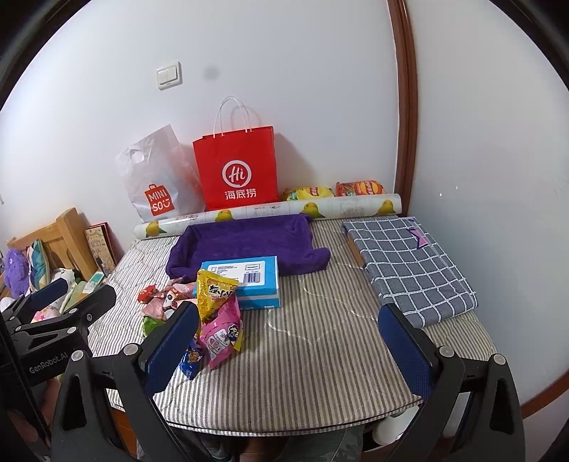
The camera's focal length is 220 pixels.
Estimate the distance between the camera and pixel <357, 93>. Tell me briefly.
Roughly 58.4 centimeters.
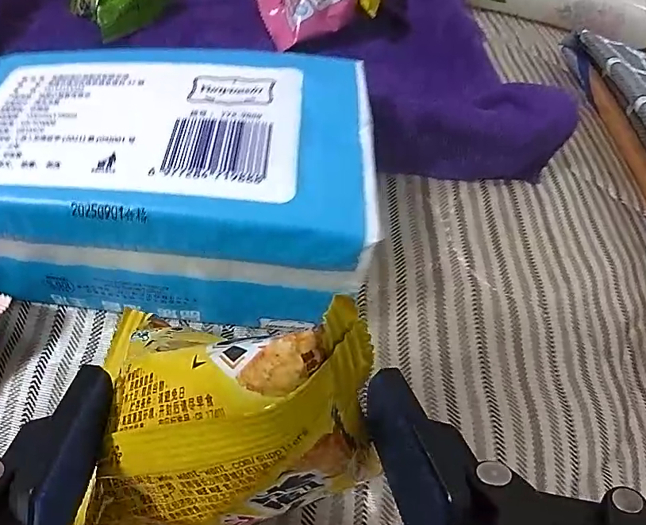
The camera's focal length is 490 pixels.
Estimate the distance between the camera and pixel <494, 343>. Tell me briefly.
Roughly 17.7 centimeters.
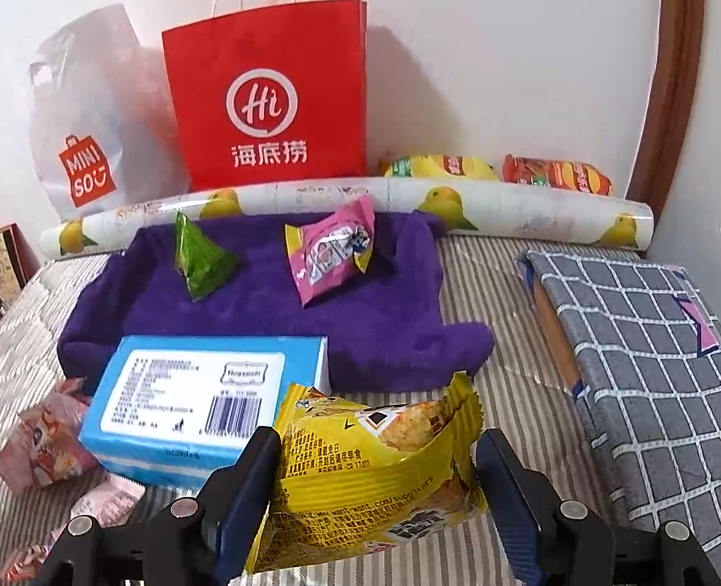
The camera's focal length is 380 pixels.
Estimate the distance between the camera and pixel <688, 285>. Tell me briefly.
Roughly 30.8 centimeters.
